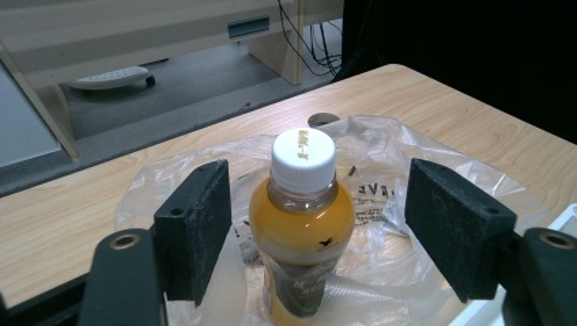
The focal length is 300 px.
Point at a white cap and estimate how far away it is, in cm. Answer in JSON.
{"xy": [304, 146], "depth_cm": 13.4}
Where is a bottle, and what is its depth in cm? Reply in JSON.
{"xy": [301, 208], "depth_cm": 14.1}
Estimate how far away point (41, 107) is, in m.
1.109
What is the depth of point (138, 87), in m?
1.719
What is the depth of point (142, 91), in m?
1.685
